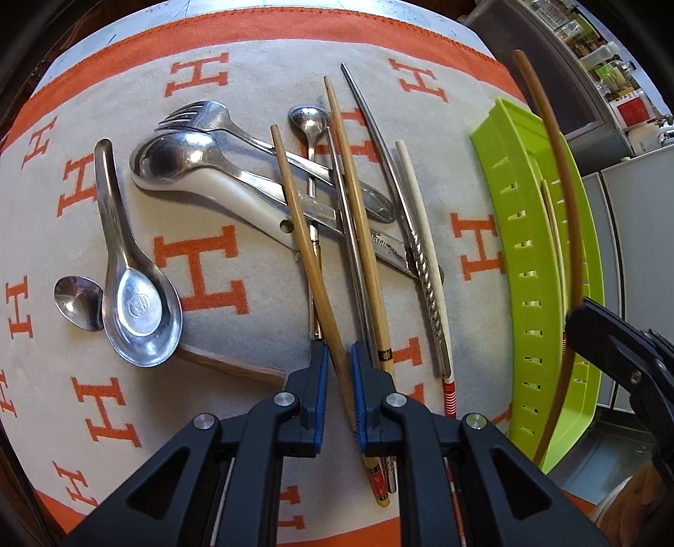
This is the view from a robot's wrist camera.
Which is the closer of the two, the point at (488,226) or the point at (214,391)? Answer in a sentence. Between the point at (488,226) and the point at (214,391), the one that comes first in depth is the point at (214,391).
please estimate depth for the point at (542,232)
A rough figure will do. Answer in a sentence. Looking through the camera, the point at (542,232) is about 5in away.
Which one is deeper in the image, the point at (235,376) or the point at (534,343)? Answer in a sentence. In this photo, of the point at (534,343) and the point at (235,376), the more distant one is the point at (534,343).
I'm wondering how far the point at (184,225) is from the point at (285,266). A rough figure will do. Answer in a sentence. In the real scene, the point at (285,266) and the point at (184,225) are separated by 2in, point to point.
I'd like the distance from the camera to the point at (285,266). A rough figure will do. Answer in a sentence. In this image, the depth of the point at (285,266) is roughly 5in.
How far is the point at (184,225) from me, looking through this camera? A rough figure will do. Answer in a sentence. The camera sees the point at (184,225) at a depth of 4in.
